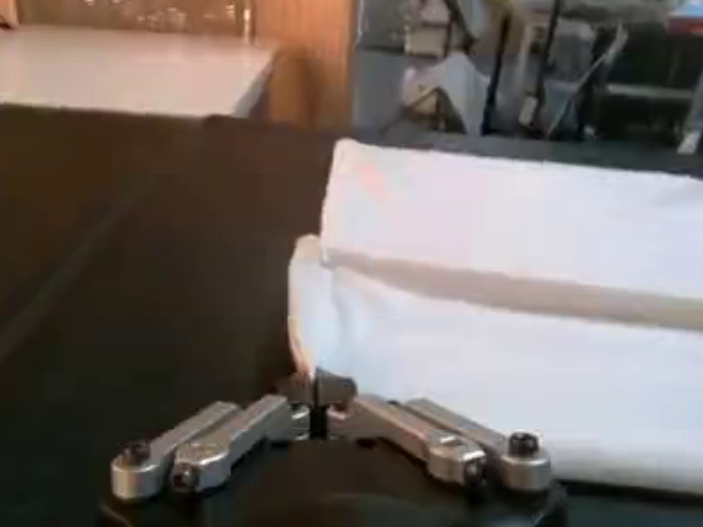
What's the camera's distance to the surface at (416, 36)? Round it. about 221 in
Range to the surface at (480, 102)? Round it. about 134 in
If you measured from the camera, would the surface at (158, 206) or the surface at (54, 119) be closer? the surface at (158, 206)
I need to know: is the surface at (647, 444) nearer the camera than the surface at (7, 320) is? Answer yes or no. yes
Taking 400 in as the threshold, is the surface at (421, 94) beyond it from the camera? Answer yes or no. no
